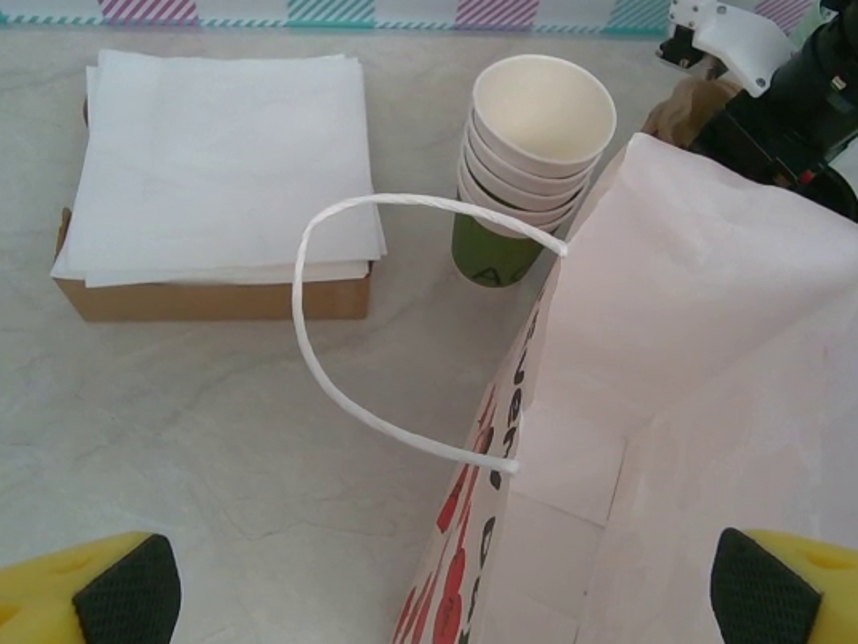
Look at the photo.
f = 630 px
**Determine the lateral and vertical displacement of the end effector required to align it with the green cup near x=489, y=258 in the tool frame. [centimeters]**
Right 3.6 centimeters; down 8.2 centimeters.

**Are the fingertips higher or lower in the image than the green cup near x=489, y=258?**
Lower.

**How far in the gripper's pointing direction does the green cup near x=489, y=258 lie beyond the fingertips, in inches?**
About 14.3 inches.

